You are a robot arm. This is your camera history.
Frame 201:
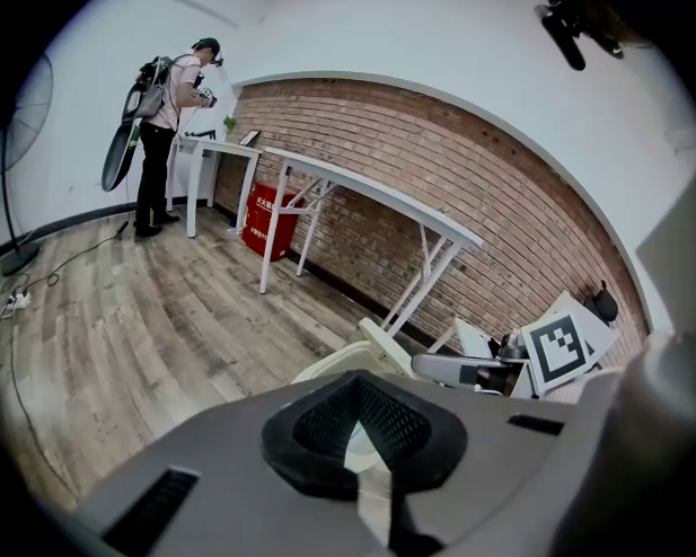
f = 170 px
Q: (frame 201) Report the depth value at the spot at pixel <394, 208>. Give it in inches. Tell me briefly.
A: Close to 20.5 inches.
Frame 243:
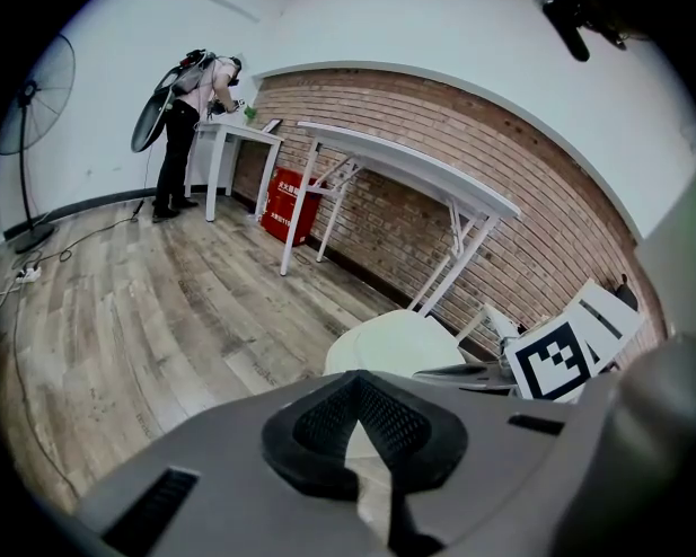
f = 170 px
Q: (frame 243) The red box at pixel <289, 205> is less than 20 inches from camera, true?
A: No
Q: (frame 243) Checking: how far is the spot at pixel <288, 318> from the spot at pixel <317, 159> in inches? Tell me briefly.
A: About 45.7 inches.
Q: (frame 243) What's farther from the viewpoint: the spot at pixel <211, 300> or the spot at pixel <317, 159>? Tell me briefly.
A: The spot at pixel <317, 159> is further.
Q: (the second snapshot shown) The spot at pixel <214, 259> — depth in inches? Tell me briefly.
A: Roughly 32.0 inches.
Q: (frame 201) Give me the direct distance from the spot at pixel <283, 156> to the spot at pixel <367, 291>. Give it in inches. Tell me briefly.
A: approx 37.4 inches
